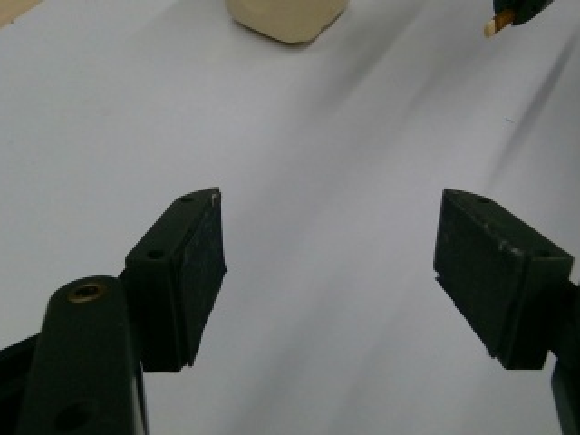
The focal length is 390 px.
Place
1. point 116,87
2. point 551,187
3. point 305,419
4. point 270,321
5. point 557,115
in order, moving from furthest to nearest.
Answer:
point 116,87 → point 557,115 → point 551,187 → point 270,321 → point 305,419

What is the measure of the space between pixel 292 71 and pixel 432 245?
0.162 m

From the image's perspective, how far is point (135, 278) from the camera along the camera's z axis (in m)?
0.075

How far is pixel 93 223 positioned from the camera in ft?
0.769

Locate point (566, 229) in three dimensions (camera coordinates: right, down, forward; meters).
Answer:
(0.159, 0.007, 0.218)

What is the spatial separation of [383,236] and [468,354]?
0.074 meters

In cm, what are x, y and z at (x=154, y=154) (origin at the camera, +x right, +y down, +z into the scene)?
(-8.7, -4.0, 25.7)

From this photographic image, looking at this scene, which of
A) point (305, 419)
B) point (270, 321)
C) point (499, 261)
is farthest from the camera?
point (270, 321)

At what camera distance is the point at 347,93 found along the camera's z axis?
0.276 metres

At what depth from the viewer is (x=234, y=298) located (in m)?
0.209

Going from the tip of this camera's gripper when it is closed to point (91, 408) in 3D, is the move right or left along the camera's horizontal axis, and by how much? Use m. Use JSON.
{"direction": "left", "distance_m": 0.040}

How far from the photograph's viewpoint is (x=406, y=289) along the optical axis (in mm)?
206

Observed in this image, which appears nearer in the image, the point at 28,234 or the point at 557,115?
the point at 28,234

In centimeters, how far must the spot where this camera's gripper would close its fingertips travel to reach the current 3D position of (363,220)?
12.0

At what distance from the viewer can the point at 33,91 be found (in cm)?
29.1

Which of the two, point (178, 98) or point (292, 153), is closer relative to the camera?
point (292, 153)

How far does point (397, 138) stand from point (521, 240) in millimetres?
188

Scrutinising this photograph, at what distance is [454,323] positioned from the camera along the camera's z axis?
7.73 inches

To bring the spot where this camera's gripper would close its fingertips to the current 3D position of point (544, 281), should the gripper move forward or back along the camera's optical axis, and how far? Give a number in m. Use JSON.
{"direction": "back", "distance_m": 0.038}

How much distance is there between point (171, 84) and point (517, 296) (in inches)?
10.78

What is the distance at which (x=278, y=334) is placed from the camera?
0.198 meters

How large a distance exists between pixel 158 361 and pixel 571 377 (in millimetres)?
78

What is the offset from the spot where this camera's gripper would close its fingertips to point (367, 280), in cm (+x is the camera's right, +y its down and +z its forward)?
(2.7, 3.1, 9.9)

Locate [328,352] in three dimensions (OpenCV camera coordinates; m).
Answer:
(0.019, 0.066, 0.193)

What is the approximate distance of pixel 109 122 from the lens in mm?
273

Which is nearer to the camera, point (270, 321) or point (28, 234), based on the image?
point (270, 321)
